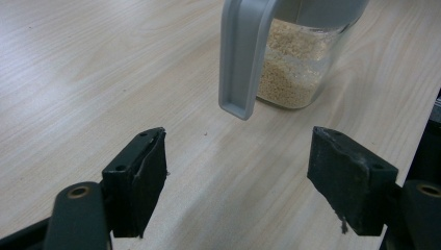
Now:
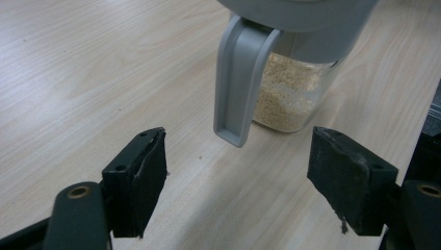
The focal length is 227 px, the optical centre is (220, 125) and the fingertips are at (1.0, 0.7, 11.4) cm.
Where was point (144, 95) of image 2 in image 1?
[148, 76]
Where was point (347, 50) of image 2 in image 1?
[357, 14]
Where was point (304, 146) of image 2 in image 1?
[311, 122]
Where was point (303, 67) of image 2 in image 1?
[309, 38]
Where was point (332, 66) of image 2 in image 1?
[341, 31]
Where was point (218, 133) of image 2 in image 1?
[224, 107]
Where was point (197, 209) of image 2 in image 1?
[202, 183]
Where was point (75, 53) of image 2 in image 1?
[80, 38]
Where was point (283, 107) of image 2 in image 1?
[289, 80]
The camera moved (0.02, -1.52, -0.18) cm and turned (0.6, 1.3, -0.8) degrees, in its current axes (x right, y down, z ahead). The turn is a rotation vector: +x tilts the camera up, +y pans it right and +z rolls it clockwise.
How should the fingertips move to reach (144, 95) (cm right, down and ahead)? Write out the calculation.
In image 1: (148, 76)
Lens distortion: small
Without the rotation = (148, 76) rotated by (-0.6, -1.3, 0.8) degrees = (143, 77)
Disparity in y = 77 - 95 = -18 px
Pixels from centre = 77 - 125 = -48 px
Depth = (focal length * move down - pixels from centre * move ahead) / disparity = (227 * (-1.52) - (-48) * (-0.18)) / (-18) = (-345.04 - 8.64) / (-18) = -353.68 / (-18) = 19.6 cm
Right of the camera = (x - centre x) * depth / focal length = (144 - 220) * 19.6 / 227 = -6.6 cm
Down from the camera = (y - centre y) * depth / focal length = (95 - 125) * 19.6 / 227 = -2.6 cm
Offset = (right, down, depth) - fingertips = (-6.6, -2.6, 19.6) - (1.0, 0.7, 11.4) = (-7.6, -3.3, 8.2) cm
Between the fingers? no
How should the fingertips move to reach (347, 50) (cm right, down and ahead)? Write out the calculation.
In image 1: (357, 14)
Lens distortion: small
Without the rotation = (357, 14) rotated by (-0.6, -1.3, 0.8) degrees = (351, 20)
Disparity in y = 20 - 50 = -30 px
Pixels from centre = 20 - 125 = -105 px
Depth = (focal length * move down - pixels from centre * move ahead) / disparity = (227 * (-1.52) - (-105) * (-0.18)) / (-30) = (-345.04 - 18.9) / (-30) = -363.94 / (-30) = 12.1 cm
Right of the camera = (x - centre x) * depth / focal length = (347 - 220) * 12.1 / 227 = 6.8 cm
Down from the camera = (y - centre y) * depth / focal length = (50 - 125) * 12.1 / 227 = -4.0 cm
Offset = (right, down, depth) - fingertips = (6.8, -4.0, 12.1) - (1.0, 0.7, 11.4) = (5.8, -4.7, 0.7) cm
Between the fingers? no
